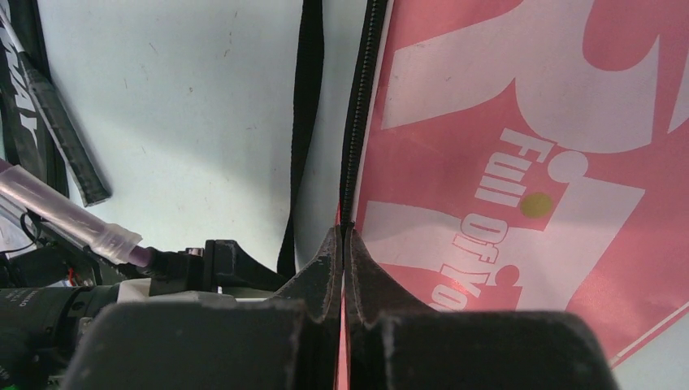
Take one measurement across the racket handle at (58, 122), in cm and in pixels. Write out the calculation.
True span ≈ 19.8 cm
Opposite edges: (29, 63), (99, 203)
Span in pixels = √((99 − 29)² + (203 − 63)²) = 157 px
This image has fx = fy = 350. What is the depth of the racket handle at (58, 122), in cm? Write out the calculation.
Distance from the camera = focal length × true span / span in pixels = 350 × 19.8 / 157 = 44.1 cm
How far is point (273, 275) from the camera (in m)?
0.25
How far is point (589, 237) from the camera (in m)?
0.18
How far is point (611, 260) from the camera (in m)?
0.18
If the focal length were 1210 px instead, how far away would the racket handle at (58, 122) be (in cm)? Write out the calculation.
Distance from the camera = focal length × true span / span in pixels = 1210 × 19.8 / 157 = 152.6 cm
